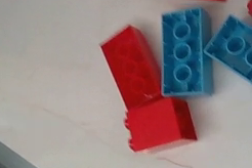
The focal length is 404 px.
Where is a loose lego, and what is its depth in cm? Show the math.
Pixel: (184, 51)
Edge pixels: (186, 10), (187, 95)
Size in pixels = √((187 − 186)² + (95 − 10)²) = 85 px
Physical size ≈ 6.3 cm
Depth = focal length × physical size ÷ size in pixels = 404 × 6.3 ÷ 85 = 29.9 cm
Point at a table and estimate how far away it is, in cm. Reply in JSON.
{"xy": [1, 15], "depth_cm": 44.8}
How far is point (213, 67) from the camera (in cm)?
30.2
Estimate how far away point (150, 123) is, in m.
0.291
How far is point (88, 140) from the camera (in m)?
0.357
